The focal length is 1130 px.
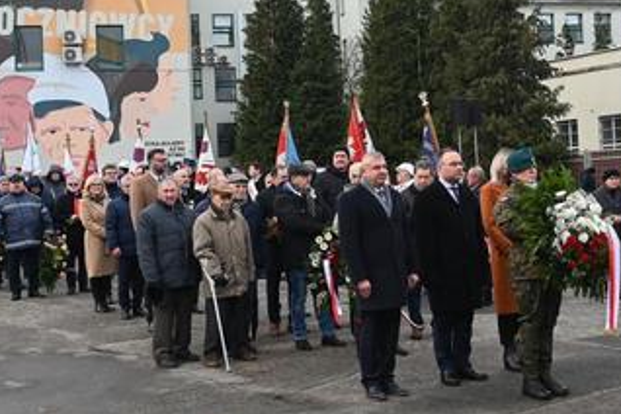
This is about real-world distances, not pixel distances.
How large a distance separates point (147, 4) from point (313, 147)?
11.9 meters

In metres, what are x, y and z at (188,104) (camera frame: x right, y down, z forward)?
(-6.21, -5.22, 57.48)

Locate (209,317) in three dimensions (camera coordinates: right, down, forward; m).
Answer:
(-1.00, 1.10, 11.29)

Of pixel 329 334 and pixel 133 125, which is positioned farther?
pixel 133 125

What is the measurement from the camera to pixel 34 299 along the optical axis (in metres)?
17.7

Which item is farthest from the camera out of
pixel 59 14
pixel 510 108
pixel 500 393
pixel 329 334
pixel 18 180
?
pixel 59 14

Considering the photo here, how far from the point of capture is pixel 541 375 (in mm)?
8895

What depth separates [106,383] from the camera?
34.6 feet

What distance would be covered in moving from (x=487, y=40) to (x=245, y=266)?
32.8 m

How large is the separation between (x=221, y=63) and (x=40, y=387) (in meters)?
65.2

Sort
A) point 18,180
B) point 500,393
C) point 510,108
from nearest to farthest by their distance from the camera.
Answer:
point 500,393
point 18,180
point 510,108

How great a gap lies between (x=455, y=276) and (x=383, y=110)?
46745mm

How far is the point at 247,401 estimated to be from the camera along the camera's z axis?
31.0ft

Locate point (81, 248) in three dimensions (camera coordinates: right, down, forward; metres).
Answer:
(-3.72, 0.68, 18.42)

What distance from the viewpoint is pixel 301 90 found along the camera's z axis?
2392 inches

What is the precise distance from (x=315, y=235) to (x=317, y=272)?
20.2 inches

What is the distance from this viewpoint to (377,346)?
932 cm

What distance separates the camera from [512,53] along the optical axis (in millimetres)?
42558

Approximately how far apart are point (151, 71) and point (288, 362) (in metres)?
46.6

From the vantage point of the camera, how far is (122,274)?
1471cm

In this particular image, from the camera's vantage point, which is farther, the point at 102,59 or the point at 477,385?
the point at 102,59

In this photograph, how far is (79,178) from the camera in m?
19.1

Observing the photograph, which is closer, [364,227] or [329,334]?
[364,227]
